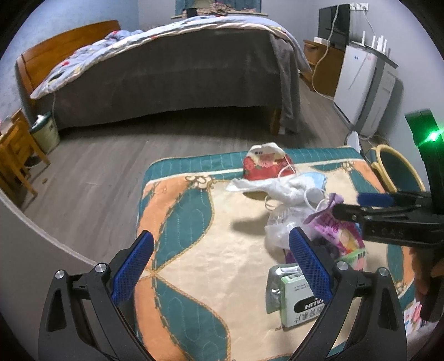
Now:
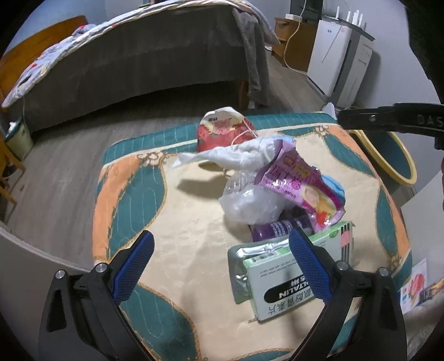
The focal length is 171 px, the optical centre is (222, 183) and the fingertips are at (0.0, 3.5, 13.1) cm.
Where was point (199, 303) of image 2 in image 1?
[236, 313]
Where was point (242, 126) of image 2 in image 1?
[283, 161]
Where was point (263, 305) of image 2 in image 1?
[292, 314]
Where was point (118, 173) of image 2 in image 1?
[167, 191]
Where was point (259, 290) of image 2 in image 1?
[291, 302]
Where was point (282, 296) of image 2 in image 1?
[307, 308]
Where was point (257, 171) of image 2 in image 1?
[297, 205]
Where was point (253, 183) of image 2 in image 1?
[293, 216]
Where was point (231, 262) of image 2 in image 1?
[270, 278]
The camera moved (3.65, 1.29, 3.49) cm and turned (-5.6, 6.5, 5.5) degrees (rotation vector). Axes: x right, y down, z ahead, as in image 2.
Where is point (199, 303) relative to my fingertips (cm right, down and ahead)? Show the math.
In image 1: (236, 313)
Lens distortion: too large to triangulate
Depth ≈ 14.8 cm
Right of the camera ≈ -2.4 cm
Down from the camera ≈ 12.8 cm
Offset = (right, down, depth) − fingertips = (-2.4, 12.8, 14.8) − (0.0, 3.5, 13.1) = (-2.4, 9.3, 1.7) cm
If I closed now, would that point be between the fingertips? no
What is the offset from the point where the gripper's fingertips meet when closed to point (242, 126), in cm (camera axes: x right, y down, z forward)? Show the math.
In image 1: (283, 161)
Lens distortion: too large to triangulate
Depth ≈ 24.7 cm
Right of the camera ≈ 3.0 cm
Down from the camera ≈ -8.6 cm
Offset = (right, down, depth) − fingertips = (3.0, -8.6, 24.7) − (0.0, 3.5, 13.1) = (3.0, -12.1, 11.6) cm
If I closed now, would that point be between the fingertips? no
